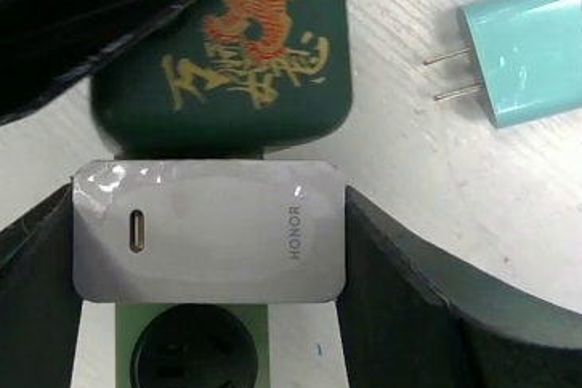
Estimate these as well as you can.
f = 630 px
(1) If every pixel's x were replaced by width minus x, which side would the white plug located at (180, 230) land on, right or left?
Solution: right
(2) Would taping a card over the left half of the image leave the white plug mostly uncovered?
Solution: no
